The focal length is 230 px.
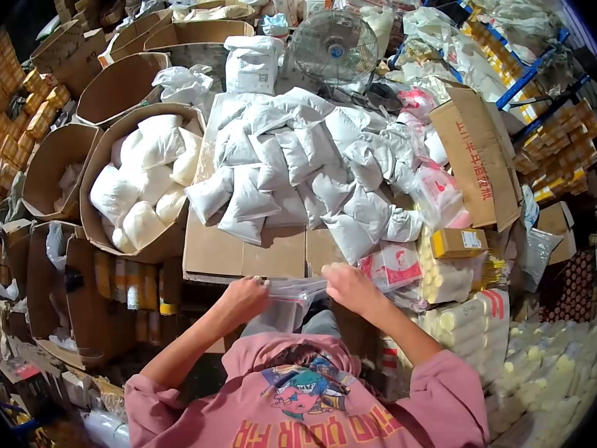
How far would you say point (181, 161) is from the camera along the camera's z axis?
95.4 centimetres

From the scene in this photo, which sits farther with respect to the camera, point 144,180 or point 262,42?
point 144,180

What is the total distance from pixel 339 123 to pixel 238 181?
484 millimetres

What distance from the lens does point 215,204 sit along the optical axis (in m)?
0.812

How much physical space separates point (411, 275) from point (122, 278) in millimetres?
1412

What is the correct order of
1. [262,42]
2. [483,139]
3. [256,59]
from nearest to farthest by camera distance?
[483,139] < [262,42] < [256,59]

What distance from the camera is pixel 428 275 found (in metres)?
0.874

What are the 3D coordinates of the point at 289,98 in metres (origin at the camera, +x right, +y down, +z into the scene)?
(-0.033, -0.508, 0.830)

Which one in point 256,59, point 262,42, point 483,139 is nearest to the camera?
point 483,139

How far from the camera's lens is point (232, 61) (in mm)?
935

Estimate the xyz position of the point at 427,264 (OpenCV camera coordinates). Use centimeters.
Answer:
(56.3, 17.8, 88.4)

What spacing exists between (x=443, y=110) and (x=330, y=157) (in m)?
0.615

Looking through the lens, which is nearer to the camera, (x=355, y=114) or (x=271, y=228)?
(x=271, y=228)

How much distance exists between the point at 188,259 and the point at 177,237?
0.148 metres

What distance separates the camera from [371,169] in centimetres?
85.4

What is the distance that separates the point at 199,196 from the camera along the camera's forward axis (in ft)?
2.616

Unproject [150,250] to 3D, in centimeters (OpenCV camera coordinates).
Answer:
(-62.0, 11.6, 82.0)

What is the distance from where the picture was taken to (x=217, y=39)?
1.536 meters

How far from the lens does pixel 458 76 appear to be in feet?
3.739

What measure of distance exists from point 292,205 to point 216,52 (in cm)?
131.5

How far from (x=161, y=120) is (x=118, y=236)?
61.6 centimetres

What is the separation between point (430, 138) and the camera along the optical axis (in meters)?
1.092
